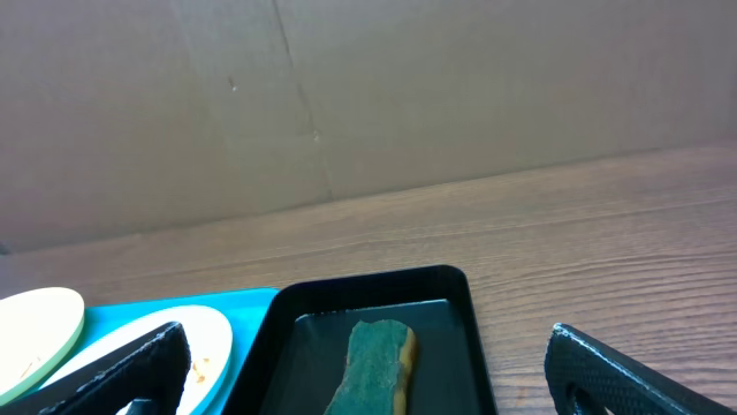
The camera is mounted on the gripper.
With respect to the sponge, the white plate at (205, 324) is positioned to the left in the frame.
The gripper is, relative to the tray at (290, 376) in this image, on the right.
